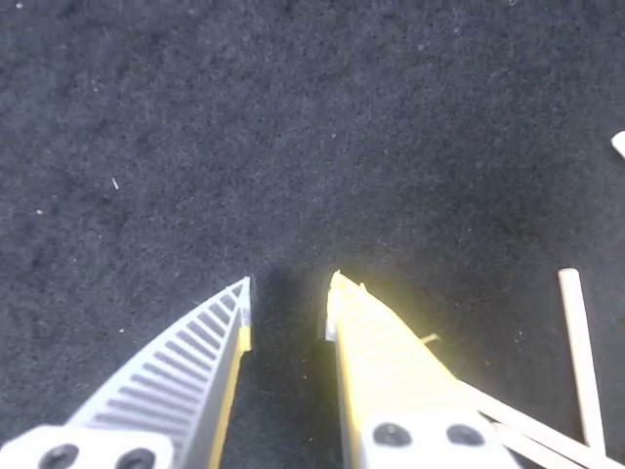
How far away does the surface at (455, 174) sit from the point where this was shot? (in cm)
About 13.9cm
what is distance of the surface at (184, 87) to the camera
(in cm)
About 12.9cm
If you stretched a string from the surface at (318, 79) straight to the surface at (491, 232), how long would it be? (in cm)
About 7.2cm
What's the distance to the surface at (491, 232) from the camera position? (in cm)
About 14.1cm
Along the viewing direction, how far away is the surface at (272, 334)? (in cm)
About 13.4cm
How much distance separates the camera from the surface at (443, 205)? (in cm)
About 13.9cm
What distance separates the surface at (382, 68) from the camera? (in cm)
About 13.6cm
